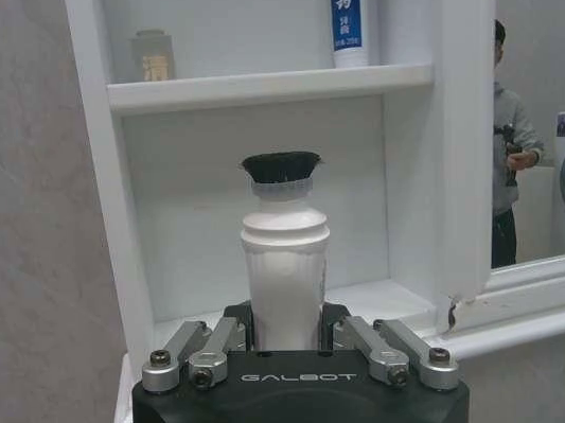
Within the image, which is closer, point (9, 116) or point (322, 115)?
point (9, 116)

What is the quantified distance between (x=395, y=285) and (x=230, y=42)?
0.30 m

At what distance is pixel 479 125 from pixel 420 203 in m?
0.09

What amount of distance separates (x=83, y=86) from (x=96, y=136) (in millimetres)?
35

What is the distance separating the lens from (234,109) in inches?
15.91

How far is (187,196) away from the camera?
40.6 centimetres

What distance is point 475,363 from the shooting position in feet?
1.76

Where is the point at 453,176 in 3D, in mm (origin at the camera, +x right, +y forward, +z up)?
(144, 356, 29)

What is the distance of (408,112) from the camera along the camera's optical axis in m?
0.40

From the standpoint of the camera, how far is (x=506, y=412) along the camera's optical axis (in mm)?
568

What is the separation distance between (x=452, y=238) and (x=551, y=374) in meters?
0.37

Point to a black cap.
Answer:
(282, 166)

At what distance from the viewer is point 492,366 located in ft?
1.79

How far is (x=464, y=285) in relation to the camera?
375 millimetres

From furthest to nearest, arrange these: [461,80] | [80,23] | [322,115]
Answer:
[322,115] → [461,80] → [80,23]

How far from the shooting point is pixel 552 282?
40.0cm

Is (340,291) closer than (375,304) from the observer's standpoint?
No

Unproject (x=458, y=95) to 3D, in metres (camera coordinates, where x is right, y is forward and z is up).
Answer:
(0.144, 0.345, 0.094)
